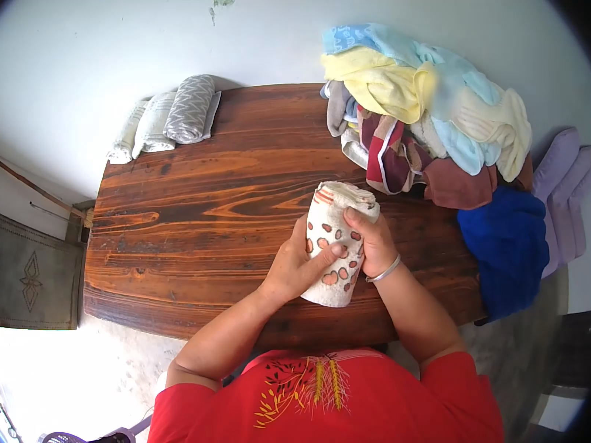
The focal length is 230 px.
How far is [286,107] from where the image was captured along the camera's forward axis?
1.599 feet

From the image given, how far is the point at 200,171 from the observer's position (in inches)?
17.52

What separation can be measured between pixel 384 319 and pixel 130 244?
534 millimetres

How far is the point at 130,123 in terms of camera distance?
1.413 feet

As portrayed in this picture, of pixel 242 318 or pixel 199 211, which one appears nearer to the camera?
pixel 242 318

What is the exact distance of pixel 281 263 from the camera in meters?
0.303

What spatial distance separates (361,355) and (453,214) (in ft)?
1.141

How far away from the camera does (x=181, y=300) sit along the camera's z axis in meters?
0.369

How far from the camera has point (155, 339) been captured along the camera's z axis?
1.037 m

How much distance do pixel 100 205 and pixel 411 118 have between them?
0.738 m

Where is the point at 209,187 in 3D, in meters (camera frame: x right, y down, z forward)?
(-0.174, -0.070, 0.435)

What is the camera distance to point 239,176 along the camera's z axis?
1.439ft

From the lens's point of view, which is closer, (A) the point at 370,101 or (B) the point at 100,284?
(A) the point at 370,101

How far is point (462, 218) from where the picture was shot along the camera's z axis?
38.1cm

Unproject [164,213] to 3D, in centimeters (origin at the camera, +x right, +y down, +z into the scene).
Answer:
(-27.4, -1.9, 42.0)

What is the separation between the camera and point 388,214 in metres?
0.404

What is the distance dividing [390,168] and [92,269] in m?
0.689

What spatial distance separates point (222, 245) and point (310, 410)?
30.7 centimetres

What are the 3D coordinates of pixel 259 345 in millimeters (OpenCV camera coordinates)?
(-61, 217, 353)

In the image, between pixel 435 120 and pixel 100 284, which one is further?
pixel 100 284

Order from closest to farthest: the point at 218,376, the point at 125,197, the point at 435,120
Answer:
the point at 218,376, the point at 435,120, the point at 125,197

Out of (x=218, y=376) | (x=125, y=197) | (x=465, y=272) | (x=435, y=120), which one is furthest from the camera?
(x=125, y=197)

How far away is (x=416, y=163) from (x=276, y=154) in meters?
0.271
